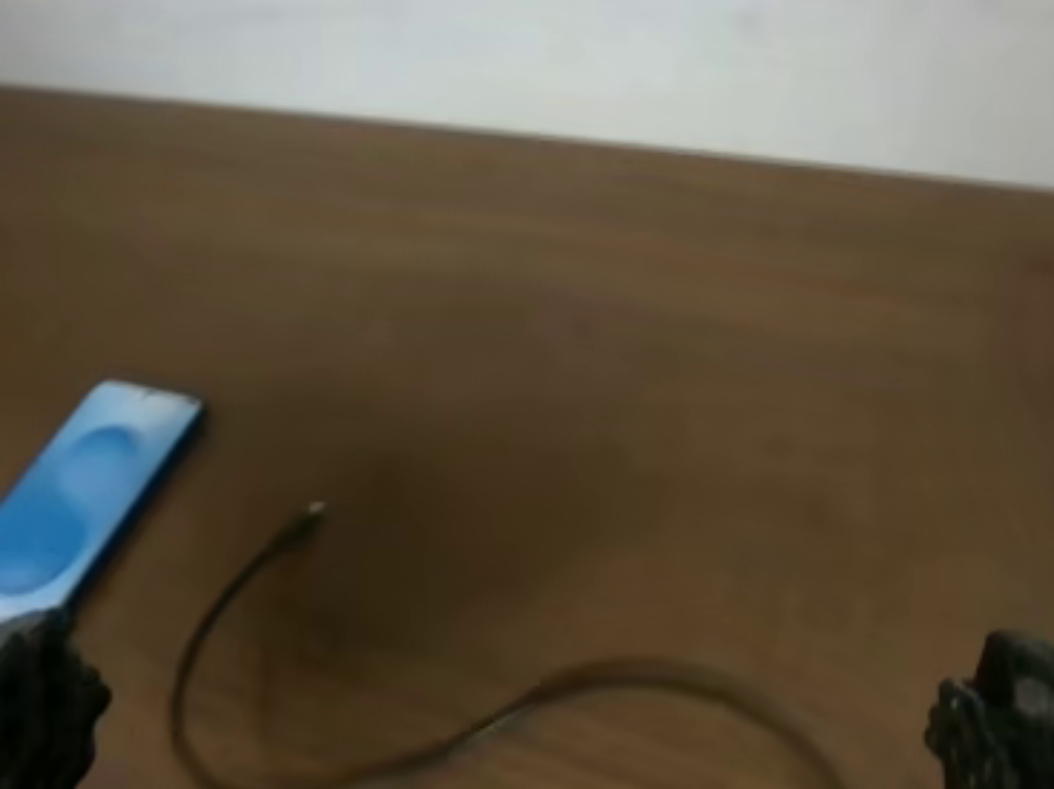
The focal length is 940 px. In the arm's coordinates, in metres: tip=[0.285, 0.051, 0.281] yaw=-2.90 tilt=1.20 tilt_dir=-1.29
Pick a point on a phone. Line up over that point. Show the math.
Phone: at (38, 546)
Where the gripper would land: below the picture
Gap right in the picture ≈ -0.276 m
Gap up in the picture ≈ 0.197 m
Picture right, in the arm's axes = (cos(yaw), sin(yaw)) = (cos(-2.90), sin(-2.90)) = (-0.971, -0.239)
Picture up, in the arm's axes = (-sin(yaw), cos(yaw)) = (0.239, -0.971)
Move = gap right * picture right + gap up * picture up = -0.276 * (-0.971, -0.239) + 0.197 * (0.239, -0.971) = (0.315, -0.125) m
New position = tip + move = (0.285, 0.051) + (0.315, -0.125) = (0.600, -0.074) m
Distance to move = sqrt(0.315^2 + (-0.125)^2) = 0.339 m
Lined up to begin with (within 0.02 m)? 0.339 >= 0.02, so no
